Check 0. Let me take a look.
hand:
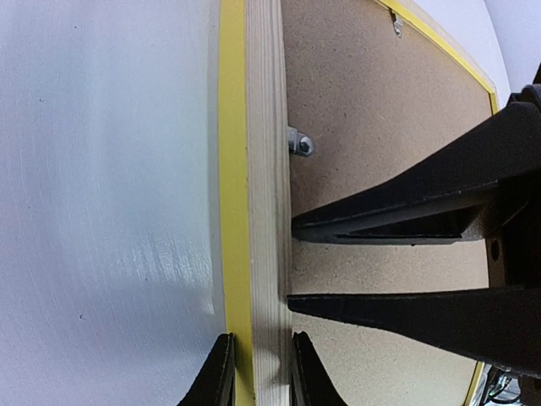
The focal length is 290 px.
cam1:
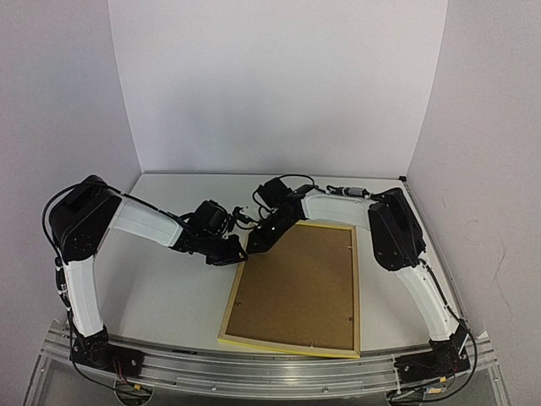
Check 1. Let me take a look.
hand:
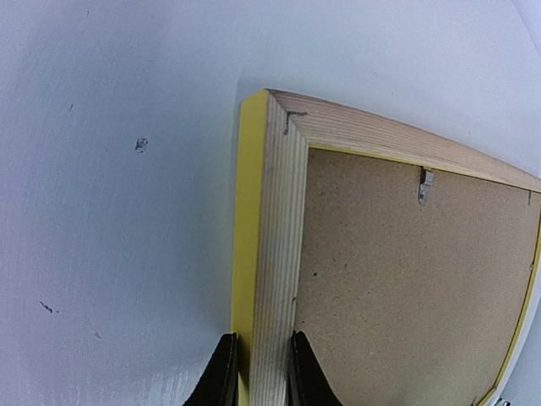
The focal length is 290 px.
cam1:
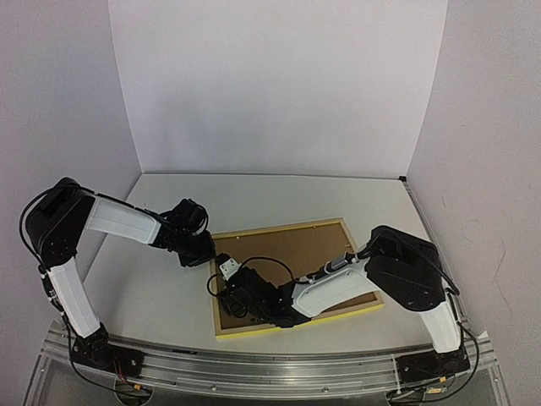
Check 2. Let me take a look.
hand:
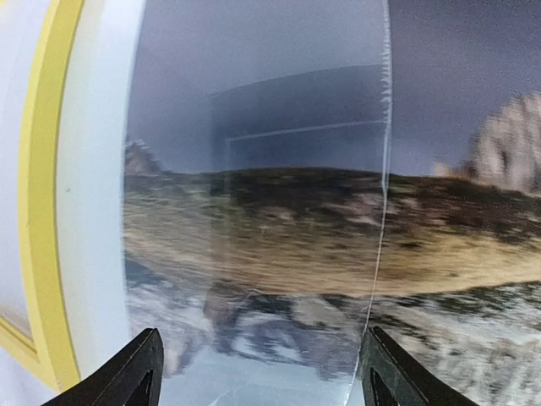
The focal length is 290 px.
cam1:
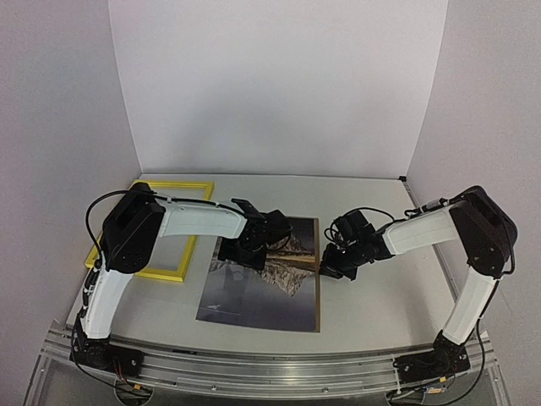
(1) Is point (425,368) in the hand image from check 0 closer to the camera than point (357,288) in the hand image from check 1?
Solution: No
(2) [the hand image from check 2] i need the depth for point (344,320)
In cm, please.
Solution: 9.9 centimeters
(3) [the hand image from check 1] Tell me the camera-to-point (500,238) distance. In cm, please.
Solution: 18.5 centimeters
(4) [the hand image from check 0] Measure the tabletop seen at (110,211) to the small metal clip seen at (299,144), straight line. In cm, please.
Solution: 7.3 centimeters
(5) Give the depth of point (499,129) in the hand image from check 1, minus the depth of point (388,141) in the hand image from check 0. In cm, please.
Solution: 4.7 centimeters
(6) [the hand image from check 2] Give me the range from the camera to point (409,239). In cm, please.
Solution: 9.2 centimeters
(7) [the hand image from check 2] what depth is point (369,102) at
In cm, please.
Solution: 9.6 centimeters
